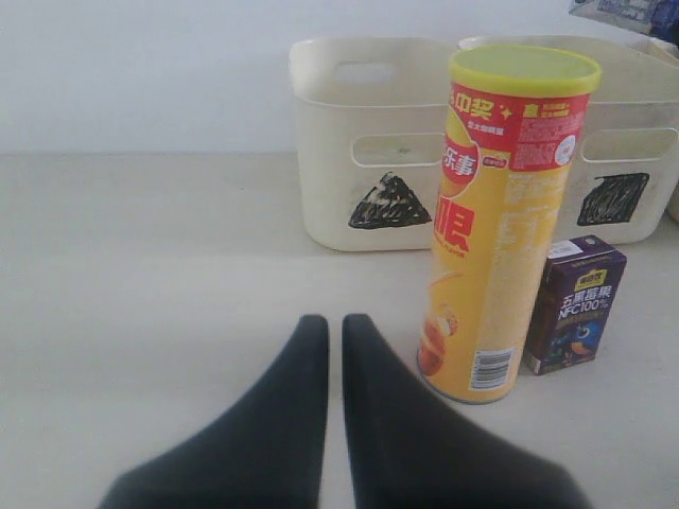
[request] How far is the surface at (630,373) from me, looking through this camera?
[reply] 36 cm
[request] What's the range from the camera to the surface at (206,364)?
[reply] 37 cm
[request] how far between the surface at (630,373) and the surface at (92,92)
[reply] 63 cm
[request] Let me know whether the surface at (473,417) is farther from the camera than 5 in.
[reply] yes
